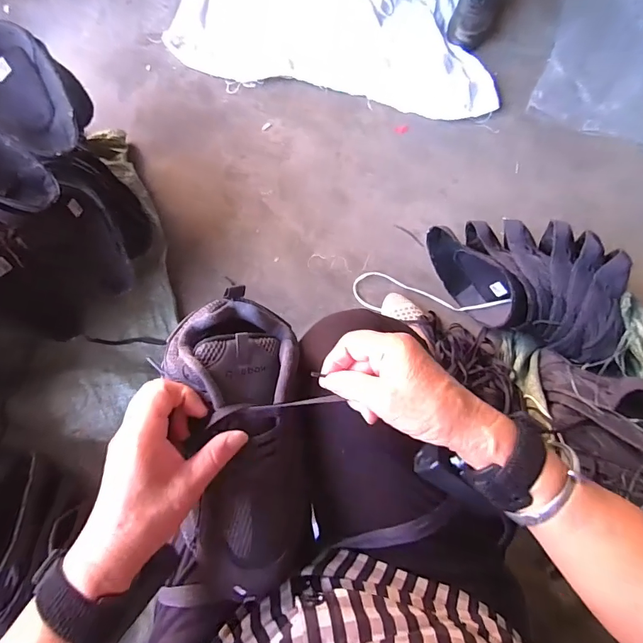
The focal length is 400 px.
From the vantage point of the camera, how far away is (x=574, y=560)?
274 millimetres

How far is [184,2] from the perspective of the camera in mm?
1015

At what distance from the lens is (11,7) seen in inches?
39.85

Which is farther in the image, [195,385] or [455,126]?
[455,126]

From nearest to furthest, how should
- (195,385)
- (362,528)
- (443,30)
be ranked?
(195,385), (362,528), (443,30)

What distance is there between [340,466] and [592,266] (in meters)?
0.608

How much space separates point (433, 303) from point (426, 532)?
553mm

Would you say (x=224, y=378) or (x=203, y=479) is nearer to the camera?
(x=203, y=479)

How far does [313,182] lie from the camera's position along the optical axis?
0.900 meters

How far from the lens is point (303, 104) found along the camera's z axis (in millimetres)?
955

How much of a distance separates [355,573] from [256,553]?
89mm

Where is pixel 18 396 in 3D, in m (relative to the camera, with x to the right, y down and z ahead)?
(-0.557, 0.134, 0.756)

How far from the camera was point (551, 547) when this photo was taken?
0.284 meters

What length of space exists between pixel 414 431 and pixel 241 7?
1199 millimetres

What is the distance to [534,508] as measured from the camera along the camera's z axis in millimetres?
273

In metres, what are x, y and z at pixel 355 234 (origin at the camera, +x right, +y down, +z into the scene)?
(0.076, -0.194, 0.871)

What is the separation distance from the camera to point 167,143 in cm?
91.6

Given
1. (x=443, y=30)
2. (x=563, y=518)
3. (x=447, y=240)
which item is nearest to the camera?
(x=563, y=518)

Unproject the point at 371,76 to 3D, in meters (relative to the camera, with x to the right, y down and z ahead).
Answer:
(0.127, -0.623, 0.975)

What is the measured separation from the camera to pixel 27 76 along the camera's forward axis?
0.603 meters

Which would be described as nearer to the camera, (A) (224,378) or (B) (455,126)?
(A) (224,378)

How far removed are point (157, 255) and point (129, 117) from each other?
0.386 metres

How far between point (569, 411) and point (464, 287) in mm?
296
